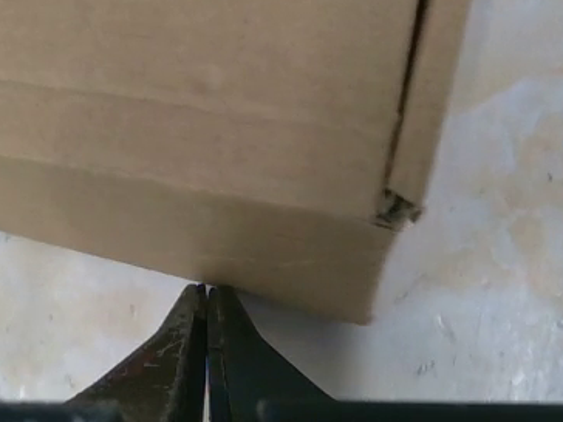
- What depth would a depth sensor at the camera report for the spot at (551, 167)?
- Approximately 0.145 meters
- What depth would a depth sensor at the camera report for the spot at (548, 218)?
- Approximately 0.144 meters
- What depth would a depth sensor at the camera report for the spot at (484, 112)?
- Approximately 0.148 meters
- What depth would a depth sensor at the camera report for the spot at (124, 99)?
- Approximately 0.124 meters
- What depth would a depth sensor at the camera report for the spot at (223, 362)?
- Approximately 0.099 meters
- What depth would a depth sensor at the camera report for the spot at (214, 125)?
- Approximately 0.123 meters
